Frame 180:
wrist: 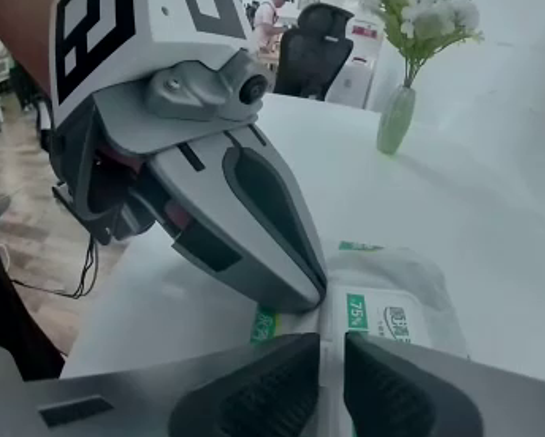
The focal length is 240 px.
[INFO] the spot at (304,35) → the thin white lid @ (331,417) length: 153.2 cm
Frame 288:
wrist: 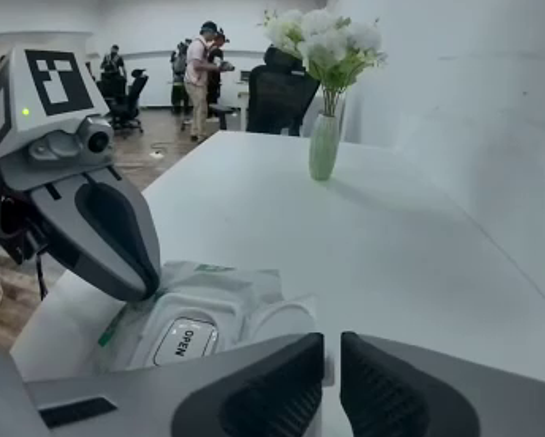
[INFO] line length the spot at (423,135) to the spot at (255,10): 559.3 cm
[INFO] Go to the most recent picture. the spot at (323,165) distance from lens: 47.9 cm
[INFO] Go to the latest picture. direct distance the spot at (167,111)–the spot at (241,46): 242.1 cm
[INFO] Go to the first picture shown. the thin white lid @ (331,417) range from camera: 8.2 cm
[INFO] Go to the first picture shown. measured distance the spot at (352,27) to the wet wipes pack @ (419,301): 194.1 cm
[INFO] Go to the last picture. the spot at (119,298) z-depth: 17.1 cm
